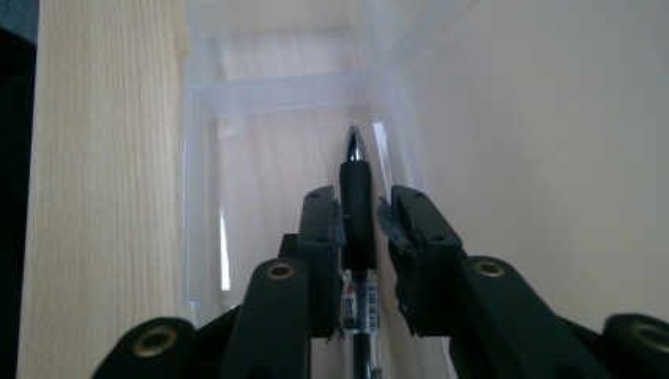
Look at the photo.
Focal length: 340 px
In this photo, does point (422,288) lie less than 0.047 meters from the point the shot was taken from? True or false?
False
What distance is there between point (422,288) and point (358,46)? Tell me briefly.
Just about 0.117 meters.
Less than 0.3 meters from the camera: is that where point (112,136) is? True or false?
True
